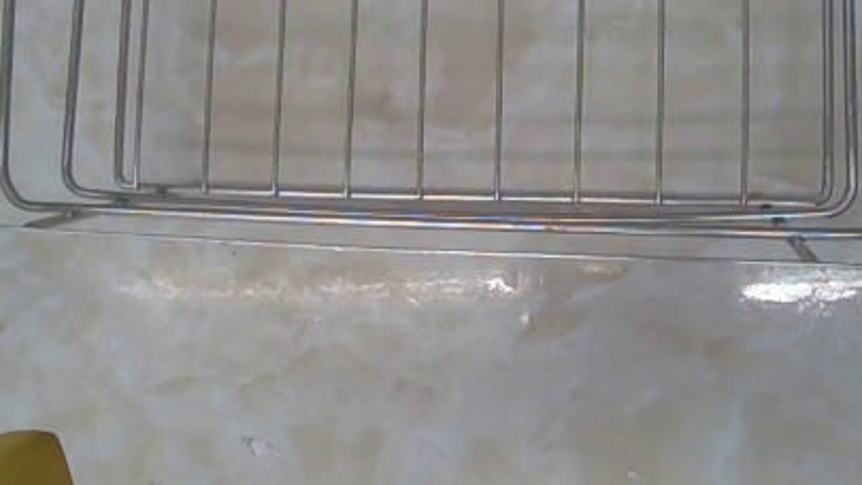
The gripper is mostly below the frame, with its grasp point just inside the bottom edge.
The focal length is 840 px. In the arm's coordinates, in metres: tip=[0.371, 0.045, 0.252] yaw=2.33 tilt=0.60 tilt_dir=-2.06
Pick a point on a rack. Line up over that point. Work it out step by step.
Rack: pixel (477, 209)
Going straight down, the gripper lands at: (606, 319)
Gap right in the picture ≈ -0.051 m
Gap up in the picture ≈ 0.044 m
Picture right, in the arm's axes = (cos(yaw), sin(yaw)) = (cos(2.33), sin(2.33)) = (-0.688, 0.725)
Picture up, in the arm's axes = (-sin(yaw), cos(yaw)) = (-0.725, -0.688)
Move = gap right × picture right + gap up × picture up = -0.051 × (-0.688, 0.725) + 0.044 × (-0.725, -0.688) = (0.003, -0.067) m
Target = tip + move = (0.371, 0.045) + (0.003, -0.067) = (0.374, -0.022) m
Distance to move = √(0.003² + (-0.067)²) = 0.067 m
Lined up to begin with (within 0.02 m)? 0.067 ≥ 0.02, so no
